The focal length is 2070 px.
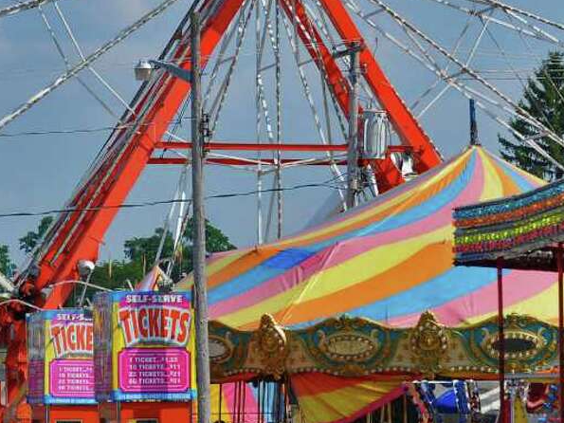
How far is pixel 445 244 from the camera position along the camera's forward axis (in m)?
31.8

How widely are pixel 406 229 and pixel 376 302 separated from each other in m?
2.41

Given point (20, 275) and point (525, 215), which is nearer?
point (525, 215)

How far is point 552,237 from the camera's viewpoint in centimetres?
1504

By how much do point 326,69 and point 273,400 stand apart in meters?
10.7

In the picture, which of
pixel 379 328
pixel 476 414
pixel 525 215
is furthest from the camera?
pixel 476 414

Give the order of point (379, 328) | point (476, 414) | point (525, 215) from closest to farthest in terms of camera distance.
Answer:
point (525, 215) < point (379, 328) < point (476, 414)

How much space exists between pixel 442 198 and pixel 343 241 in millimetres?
1968

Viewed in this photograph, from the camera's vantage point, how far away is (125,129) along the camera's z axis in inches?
1482

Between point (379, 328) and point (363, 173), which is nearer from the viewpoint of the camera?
point (379, 328)

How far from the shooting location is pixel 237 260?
3325 centimetres

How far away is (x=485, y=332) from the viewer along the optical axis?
2943 cm

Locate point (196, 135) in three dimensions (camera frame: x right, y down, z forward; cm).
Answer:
(-107, -96, 2587)

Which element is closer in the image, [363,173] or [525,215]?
[525,215]

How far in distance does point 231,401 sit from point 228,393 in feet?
4.94

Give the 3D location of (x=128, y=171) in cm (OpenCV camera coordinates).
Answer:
(-279, -73, 3758)

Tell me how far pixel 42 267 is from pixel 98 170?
8.16 ft

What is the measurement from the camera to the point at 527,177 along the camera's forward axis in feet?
111

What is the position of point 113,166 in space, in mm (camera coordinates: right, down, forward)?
(-3074, -820, 37644)

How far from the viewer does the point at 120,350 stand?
24081mm

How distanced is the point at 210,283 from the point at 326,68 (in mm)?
6058

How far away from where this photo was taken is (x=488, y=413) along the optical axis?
1409 inches

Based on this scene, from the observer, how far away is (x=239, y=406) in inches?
1600
